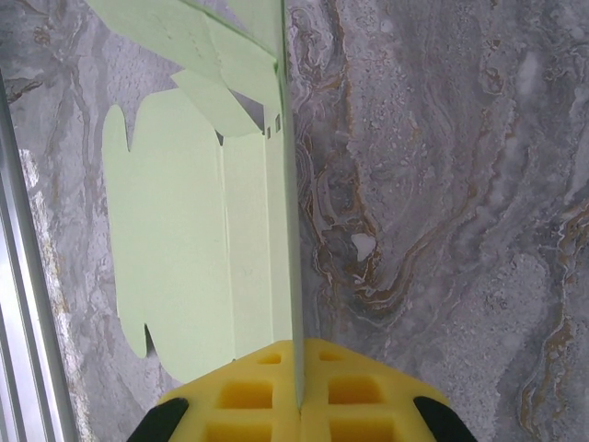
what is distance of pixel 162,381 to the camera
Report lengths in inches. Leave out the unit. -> 12.1
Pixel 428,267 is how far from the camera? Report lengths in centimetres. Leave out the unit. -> 27.5
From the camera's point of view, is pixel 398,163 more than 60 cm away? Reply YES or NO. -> NO
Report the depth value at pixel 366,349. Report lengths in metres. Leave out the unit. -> 0.279
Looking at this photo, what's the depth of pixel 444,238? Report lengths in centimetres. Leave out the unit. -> 27.4
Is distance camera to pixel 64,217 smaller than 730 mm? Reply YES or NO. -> YES
